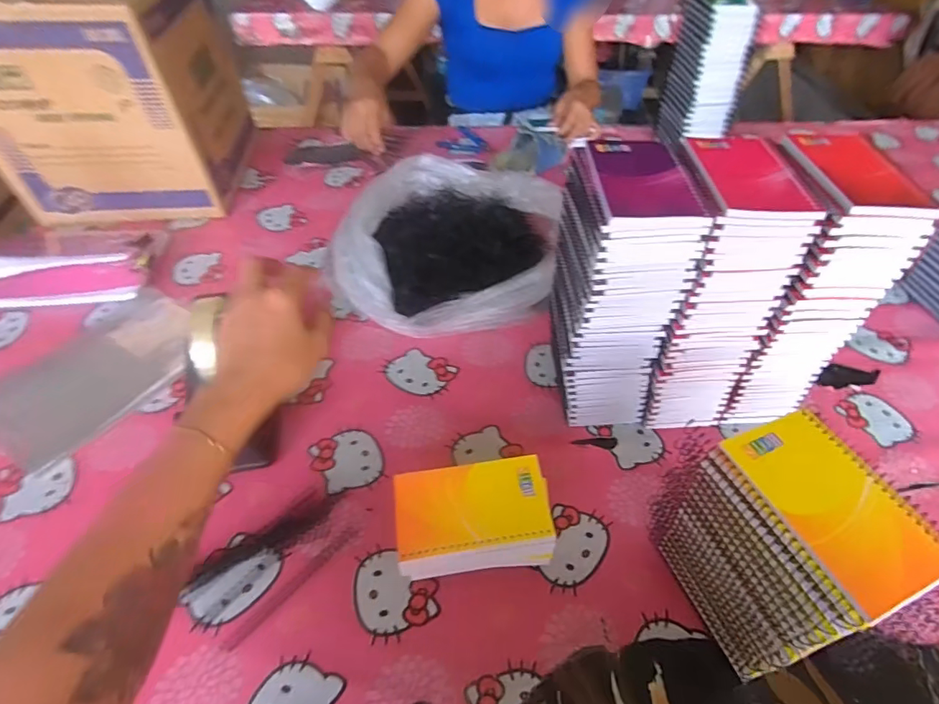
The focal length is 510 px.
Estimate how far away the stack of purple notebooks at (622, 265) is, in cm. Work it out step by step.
Endpoints: (646, 140), (613, 425)
True span ≈ 29.7 cm
Span in pixels = √((646 - 613)² + (425 - 140)²) = 287 px
Distance = focal length · true span / span in pixels = 510 · 29.7 / 287 = 52.8 cm
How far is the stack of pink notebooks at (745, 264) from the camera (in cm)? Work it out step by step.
Endpoints: (750, 136), (719, 423)
True span ≈ 30.8 cm
Span in pixels = √((750 - 719)² + (423 - 136)²) = 289 px
Distance = focal length · true span / span in pixels = 510 · 30.8 / 289 = 54.4 cm
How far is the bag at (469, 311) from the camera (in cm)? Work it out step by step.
Endpoints: (326, 254), (555, 254)
True span ≈ 32.7 cm
Span in pixels = 555 - 326 = 229 px
Distance = focal length · true span / span in pixels = 510 · 32.7 / 229 = 72.8 cm
